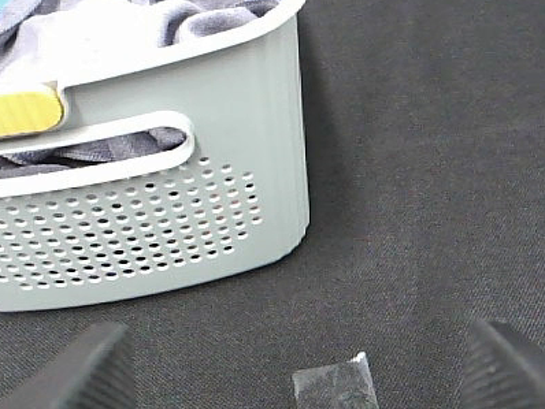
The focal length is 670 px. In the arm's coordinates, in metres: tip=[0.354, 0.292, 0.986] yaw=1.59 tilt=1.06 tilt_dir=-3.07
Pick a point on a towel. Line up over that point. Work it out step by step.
Towel: pixel (108, 32)
Where the gripper would land: below the picture
Error right in the picture ≈ -0.125 m
Error up in the picture ≈ 0.296 m
Picture right, in the arm's axes = (cos(yaw), sin(yaw)) = (cos(1.59), sin(1.59)) = (-0.019, 1.000)
Picture up, in the arm's axes = (-sin(yaw), cos(yaw)) = (-1.000, -0.019)
Move = error right × picture right + error up × picture up = -0.125 × (-0.019, 1.000) + 0.296 × (-1.000, -0.019) = (-0.294, -0.131) m
Target = tip + move = (0.354, 0.292) + (-0.294, -0.131) = (0.060, 0.161) m
Distance to move = √((-0.294)² + (-0.131)²) = 0.322 m
Lined up to begin with (within 0.02 m)? 0.322 ≥ 0.02, so no
